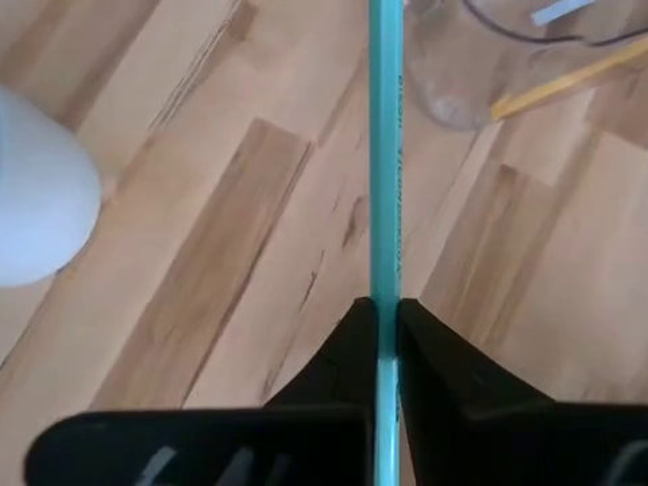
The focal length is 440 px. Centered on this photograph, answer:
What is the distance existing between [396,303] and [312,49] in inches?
8.33

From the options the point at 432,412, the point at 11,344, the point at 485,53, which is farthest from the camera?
the point at 485,53

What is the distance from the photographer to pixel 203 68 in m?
0.265

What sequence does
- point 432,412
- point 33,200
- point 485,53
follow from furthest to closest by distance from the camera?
point 485,53
point 33,200
point 432,412

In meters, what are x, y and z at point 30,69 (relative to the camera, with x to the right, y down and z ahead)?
(-0.173, -0.102, 0.267)

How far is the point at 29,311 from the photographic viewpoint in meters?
0.246

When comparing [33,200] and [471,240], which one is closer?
[33,200]

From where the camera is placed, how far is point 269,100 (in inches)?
10.30

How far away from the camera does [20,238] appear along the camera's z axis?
0.648 feet

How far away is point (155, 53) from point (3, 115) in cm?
11.0

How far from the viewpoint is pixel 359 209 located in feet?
0.826

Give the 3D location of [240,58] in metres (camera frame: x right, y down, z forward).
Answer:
(-0.049, -0.110, 0.265)

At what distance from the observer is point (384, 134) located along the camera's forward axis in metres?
0.095

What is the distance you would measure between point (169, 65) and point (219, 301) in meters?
0.144

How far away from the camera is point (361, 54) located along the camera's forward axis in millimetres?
265

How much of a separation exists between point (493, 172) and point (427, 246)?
60mm

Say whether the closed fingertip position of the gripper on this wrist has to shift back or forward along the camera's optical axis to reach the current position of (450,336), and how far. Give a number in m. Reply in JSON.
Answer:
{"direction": "back", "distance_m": 0.026}

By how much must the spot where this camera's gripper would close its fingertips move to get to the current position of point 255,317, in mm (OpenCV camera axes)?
(-54, 22, 136)

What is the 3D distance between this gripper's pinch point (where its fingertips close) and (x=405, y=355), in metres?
0.024

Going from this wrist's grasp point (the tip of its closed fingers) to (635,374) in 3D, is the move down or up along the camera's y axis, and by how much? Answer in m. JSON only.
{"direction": "down", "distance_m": 0.056}

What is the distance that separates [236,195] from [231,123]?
0.142ft

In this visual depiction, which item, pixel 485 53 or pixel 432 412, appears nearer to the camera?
pixel 432 412

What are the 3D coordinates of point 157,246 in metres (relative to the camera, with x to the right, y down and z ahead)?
(-0.093, 0.002, 0.250)

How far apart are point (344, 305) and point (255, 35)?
6.72 inches

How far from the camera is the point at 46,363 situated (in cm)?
24.2

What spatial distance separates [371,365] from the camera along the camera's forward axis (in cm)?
7.1
